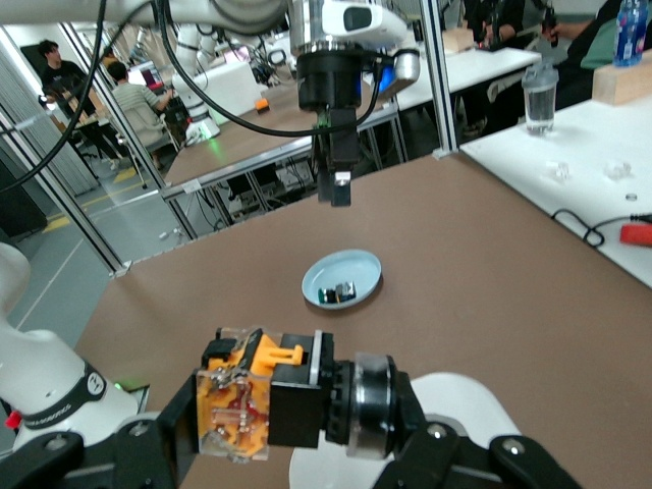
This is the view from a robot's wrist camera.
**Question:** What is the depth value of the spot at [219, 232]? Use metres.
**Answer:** 1.285 metres

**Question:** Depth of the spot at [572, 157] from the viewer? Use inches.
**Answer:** 40.5 inches

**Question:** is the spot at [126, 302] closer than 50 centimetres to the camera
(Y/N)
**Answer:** N

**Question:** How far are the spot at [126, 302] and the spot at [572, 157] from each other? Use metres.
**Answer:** 1.273 metres

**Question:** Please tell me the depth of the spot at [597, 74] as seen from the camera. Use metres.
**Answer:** 1.224 metres

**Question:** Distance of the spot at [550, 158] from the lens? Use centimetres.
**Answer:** 105.4 centimetres

